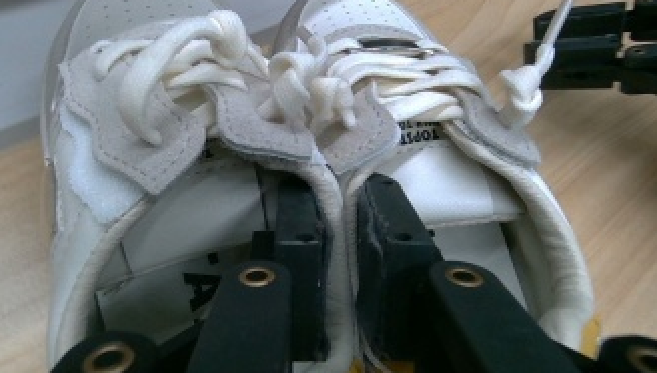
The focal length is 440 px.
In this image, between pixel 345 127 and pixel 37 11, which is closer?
pixel 345 127

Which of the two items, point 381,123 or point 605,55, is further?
point 605,55

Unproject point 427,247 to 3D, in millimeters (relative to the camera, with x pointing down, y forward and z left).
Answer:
(11, 77, -17)

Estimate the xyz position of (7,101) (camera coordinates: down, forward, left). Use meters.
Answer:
(-0.036, 0.173, 0.137)

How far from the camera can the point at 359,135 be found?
3.93 inches

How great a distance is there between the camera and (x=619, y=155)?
0.846ft

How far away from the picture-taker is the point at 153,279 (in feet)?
0.295

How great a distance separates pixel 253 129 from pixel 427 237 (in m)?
0.041

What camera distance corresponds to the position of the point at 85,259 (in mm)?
79

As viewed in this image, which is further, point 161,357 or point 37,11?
point 37,11

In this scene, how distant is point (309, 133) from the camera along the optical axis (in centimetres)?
9.4

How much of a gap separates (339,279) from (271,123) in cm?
3.6

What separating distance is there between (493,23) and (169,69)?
25.0cm

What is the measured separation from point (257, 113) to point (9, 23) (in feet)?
0.574

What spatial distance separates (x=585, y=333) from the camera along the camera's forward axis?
0.100m

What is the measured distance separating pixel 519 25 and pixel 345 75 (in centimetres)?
22.7

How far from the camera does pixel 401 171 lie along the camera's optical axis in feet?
0.349

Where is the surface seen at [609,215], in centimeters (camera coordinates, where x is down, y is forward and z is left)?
(1.5, 23.6, -14.5)

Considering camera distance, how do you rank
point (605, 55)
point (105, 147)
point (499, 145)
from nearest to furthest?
point (105, 147), point (499, 145), point (605, 55)

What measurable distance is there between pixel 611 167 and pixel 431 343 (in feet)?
0.758

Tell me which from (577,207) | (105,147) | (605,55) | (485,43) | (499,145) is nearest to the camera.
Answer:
(105,147)

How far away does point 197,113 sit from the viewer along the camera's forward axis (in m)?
0.090

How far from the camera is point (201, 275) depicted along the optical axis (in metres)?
0.094
